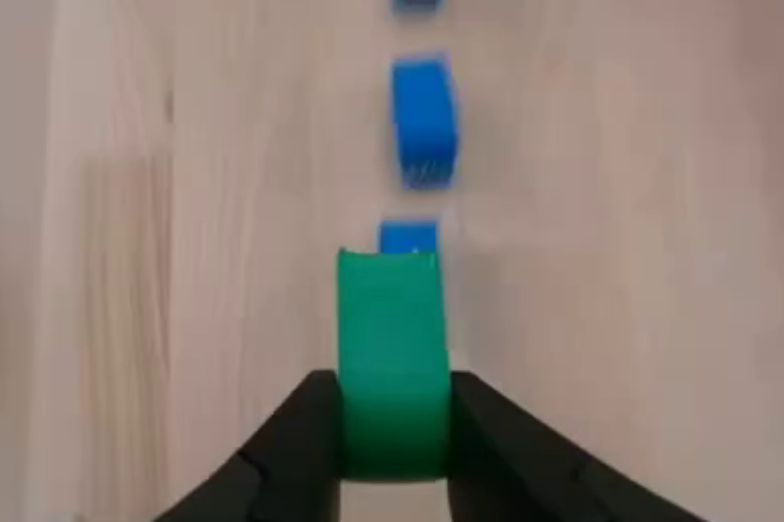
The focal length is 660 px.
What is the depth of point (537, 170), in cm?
20.7
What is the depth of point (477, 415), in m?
0.087
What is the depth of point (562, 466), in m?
0.072
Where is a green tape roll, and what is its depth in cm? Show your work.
Location: (394, 365)
Endpoints: (394, 255), (394, 480)
Size in the image = 480 − 255 = 225 px
True size ≈ 3.5 cm
Depth = focal length × true size / size in the image = 660 × 3.5 / 225 = 10.3 cm
